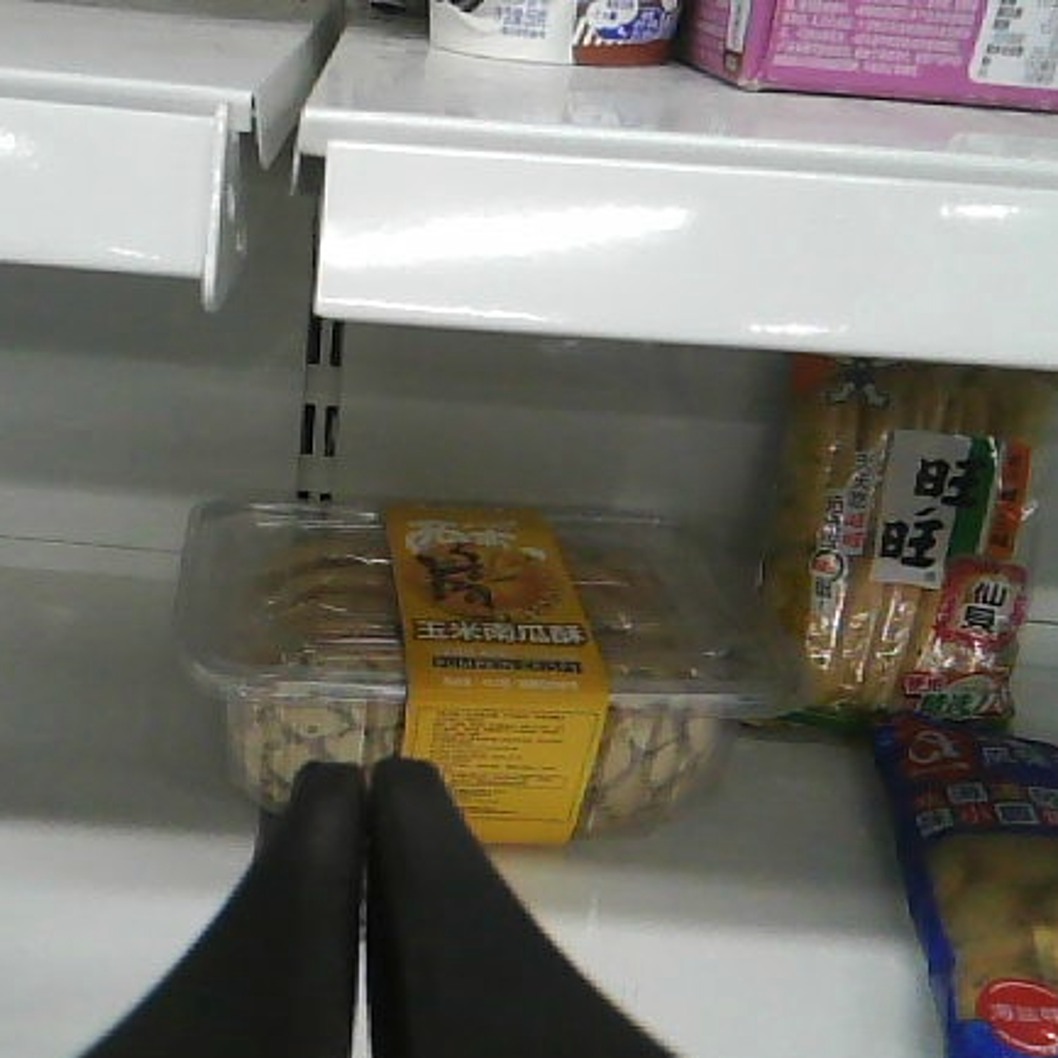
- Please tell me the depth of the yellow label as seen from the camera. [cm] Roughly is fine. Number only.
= 44
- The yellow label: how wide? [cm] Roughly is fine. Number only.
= 7
